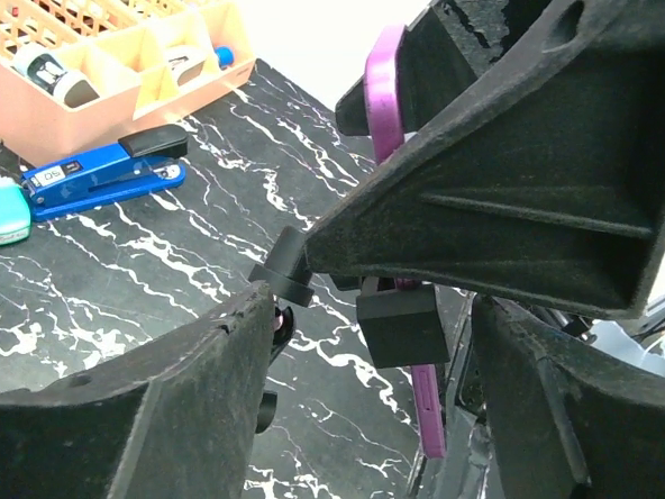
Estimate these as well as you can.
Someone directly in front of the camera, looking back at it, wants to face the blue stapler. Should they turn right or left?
right
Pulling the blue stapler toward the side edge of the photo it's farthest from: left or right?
right
